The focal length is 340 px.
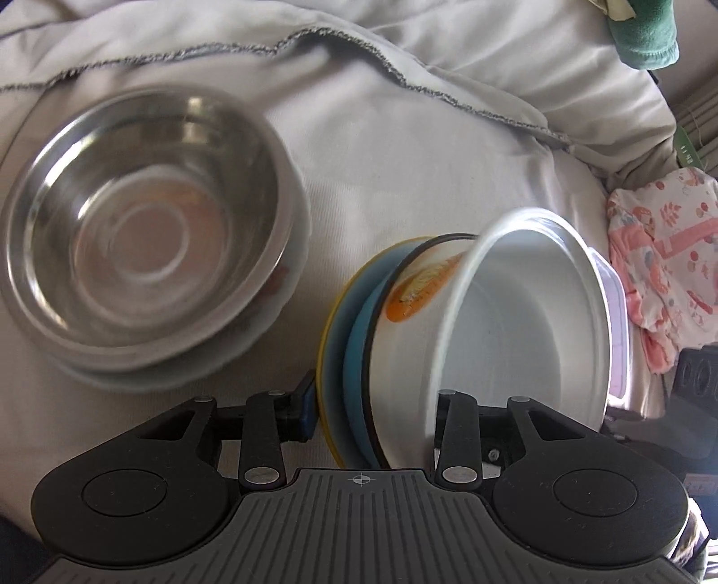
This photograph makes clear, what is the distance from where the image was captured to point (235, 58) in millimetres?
249

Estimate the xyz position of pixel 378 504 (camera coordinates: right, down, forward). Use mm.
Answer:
(3, 38, 54)

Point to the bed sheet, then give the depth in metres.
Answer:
(404,148), 0.293 metres

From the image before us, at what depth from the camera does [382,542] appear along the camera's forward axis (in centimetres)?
4.4

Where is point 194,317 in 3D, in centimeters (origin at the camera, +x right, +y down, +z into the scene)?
(-9.0, 1.1, 16.7)

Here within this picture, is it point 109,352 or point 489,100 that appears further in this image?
point 489,100

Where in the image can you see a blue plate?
[354, 341]

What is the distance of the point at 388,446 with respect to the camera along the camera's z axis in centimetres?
9.3

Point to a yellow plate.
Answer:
(325, 359)

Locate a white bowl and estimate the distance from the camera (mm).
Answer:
[530, 324], 170 mm

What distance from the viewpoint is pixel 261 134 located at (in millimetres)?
168

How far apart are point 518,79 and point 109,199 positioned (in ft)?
1.843

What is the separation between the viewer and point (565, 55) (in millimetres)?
349

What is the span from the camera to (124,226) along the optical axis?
0.168 m

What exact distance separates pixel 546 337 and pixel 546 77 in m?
0.489

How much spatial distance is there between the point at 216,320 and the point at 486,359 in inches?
5.68

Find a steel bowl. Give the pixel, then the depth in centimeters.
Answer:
(143,242), 17.2 centimeters

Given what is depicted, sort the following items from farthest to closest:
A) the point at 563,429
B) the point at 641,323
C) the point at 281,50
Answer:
the point at 641,323
the point at 281,50
the point at 563,429

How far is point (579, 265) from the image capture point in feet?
0.464

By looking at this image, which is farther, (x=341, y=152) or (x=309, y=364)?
(x=341, y=152)

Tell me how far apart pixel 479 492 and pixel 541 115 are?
592 millimetres

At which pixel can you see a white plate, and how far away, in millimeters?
(188, 373), 136 millimeters

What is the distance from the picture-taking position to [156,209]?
0.179m
